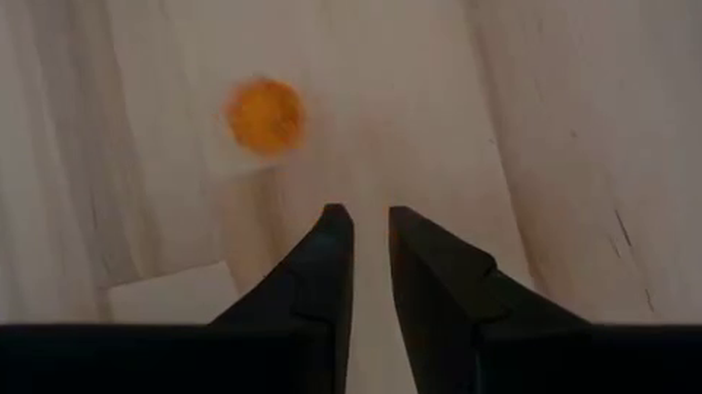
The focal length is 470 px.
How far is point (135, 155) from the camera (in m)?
0.155
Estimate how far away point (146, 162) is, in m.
0.155
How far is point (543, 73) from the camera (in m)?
0.150
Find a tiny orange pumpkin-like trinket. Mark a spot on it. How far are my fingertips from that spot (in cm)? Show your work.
Where the fingertips would meet: at (382, 230), depth ≈ 11.0 cm
Tiny orange pumpkin-like trinket: at (266, 116), depth ≈ 15.4 cm
Forward = object depth - fingertip depth = 15.4 - 11.0 = 4.4 cm
Right of the fingertips ≈ -3.4 cm
Down from the fingertips ≈ -2.9 cm
Straight-line distance = sqrt(forward^2 + right^2 + down^2) = sqrt(4.4^2 + (-3.4)^2 + (-2.9)^2) = 6.3 cm
